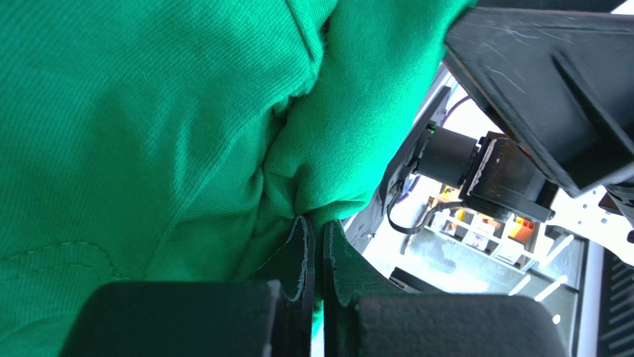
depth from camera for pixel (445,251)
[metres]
I'd say 3.683 m.

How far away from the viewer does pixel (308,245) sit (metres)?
Close to 0.102 m.

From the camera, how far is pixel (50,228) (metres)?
0.079 m.

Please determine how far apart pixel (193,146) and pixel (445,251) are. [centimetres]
Just about 395.8 cm.

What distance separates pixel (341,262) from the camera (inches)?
It's roughly 3.5 in from the lens.

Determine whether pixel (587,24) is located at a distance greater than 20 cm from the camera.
Nope

